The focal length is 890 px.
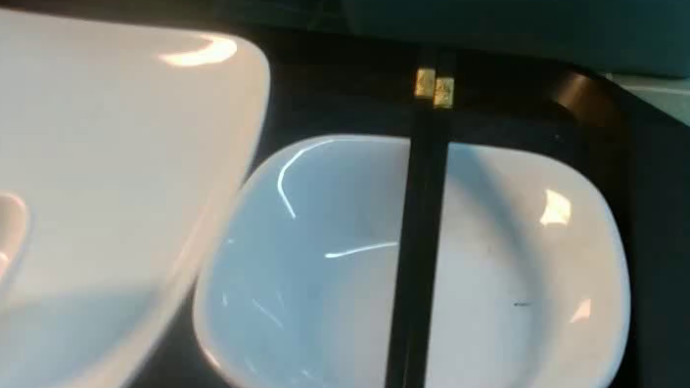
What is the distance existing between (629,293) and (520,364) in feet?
0.136

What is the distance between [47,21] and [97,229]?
12.3 cm

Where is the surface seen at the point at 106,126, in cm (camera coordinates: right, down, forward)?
(-9.0, -2.5, 35.2)

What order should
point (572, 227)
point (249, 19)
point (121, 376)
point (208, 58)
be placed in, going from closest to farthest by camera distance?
1. point (121, 376)
2. point (572, 227)
3. point (208, 58)
4. point (249, 19)

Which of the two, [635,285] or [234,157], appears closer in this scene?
[635,285]

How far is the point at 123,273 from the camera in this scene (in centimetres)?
29.0

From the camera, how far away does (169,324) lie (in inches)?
10.07

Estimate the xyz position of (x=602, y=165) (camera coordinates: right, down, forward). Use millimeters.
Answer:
(99, -11, 334)

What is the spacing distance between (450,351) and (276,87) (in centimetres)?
16.6

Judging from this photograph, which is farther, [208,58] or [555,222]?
[208,58]

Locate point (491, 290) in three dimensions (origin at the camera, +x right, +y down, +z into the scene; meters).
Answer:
(0.049, 0.032, 0.291)

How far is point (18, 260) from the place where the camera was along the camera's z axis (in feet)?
0.863

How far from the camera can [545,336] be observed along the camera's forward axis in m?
0.266

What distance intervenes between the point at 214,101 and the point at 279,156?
59 millimetres

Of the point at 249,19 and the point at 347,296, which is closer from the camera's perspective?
the point at 347,296

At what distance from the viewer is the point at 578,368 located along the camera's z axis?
9.03 inches

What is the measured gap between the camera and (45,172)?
0.334 metres

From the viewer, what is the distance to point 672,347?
0.240m

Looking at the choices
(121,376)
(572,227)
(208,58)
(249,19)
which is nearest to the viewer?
(121,376)

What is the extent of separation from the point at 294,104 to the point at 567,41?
0.127 meters

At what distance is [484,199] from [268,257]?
78 millimetres

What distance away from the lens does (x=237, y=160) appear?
0.312 m

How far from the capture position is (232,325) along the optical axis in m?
0.245
